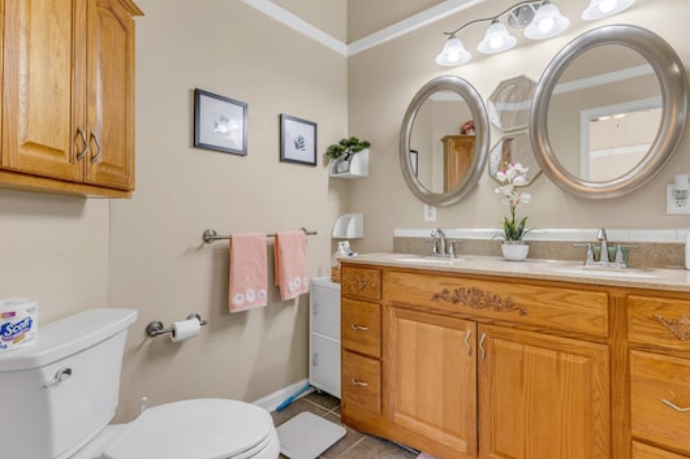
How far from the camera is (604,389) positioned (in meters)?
1.14

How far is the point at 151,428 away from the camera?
1.19 meters

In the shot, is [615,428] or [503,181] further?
[503,181]

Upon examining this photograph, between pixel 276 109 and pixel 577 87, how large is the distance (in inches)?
68.0

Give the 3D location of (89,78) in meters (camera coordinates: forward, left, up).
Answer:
(1.17, 0.86, 0.51)

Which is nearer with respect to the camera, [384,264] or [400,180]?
[384,264]

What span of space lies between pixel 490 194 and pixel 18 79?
79.3 inches

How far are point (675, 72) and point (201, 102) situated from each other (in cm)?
225

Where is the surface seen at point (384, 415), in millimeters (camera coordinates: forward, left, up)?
(1771, -216, -975)

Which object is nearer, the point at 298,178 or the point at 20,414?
the point at 20,414

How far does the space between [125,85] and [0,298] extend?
856mm

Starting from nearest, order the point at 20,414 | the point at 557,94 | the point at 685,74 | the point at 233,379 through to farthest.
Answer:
the point at 20,414 < the point at 685,74 < the point at 557,94 < the point at 233,379

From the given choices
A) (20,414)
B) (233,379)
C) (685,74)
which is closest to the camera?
(20,414)

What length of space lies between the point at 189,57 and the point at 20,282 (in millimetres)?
1281

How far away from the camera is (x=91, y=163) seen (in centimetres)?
118

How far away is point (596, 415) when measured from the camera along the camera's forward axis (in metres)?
1.15

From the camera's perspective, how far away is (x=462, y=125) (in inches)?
80.7

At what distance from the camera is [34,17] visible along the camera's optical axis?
3.19 feet

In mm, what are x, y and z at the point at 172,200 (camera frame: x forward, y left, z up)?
(1766, 875, 149)

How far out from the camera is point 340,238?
261 cm

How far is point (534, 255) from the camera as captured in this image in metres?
1.77

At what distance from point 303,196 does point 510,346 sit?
1.58 meters

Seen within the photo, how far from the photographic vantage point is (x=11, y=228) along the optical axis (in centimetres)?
115
